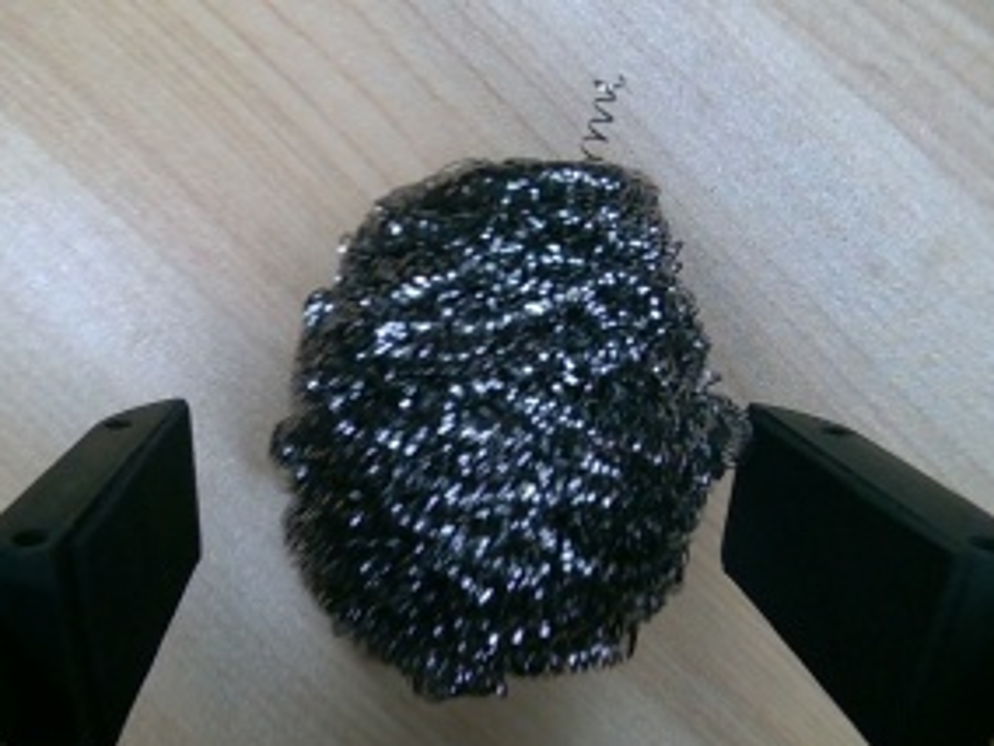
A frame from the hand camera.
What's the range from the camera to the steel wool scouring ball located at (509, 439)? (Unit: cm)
8.0
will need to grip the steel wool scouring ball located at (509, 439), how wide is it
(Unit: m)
0.052
